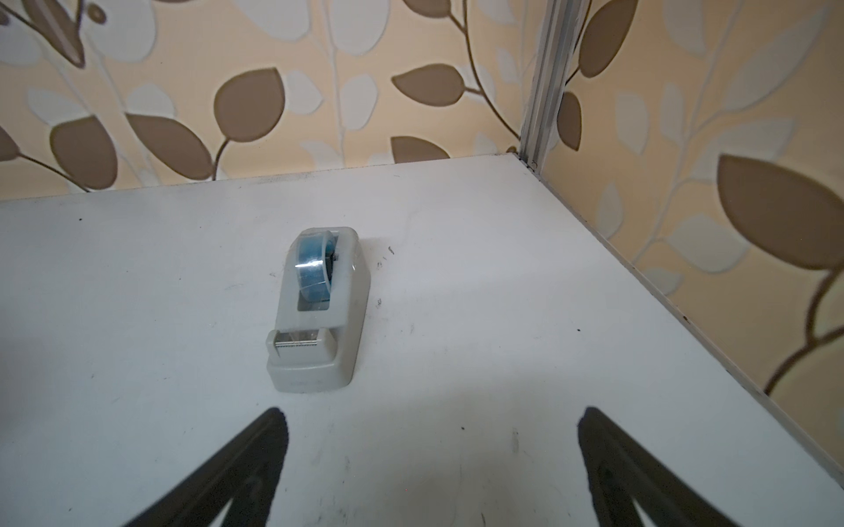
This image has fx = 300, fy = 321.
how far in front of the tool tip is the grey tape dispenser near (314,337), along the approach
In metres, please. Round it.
approximately 0.08 metres
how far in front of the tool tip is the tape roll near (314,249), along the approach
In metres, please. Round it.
approximately 0.13 metres
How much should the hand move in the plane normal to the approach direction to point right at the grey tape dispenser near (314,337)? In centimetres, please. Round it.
7 centimetres to the left and 4 centimetres down
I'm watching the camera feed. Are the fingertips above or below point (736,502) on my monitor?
above
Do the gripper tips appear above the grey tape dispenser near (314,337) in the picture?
no
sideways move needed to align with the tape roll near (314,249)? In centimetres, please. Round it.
8 centimetres to the left
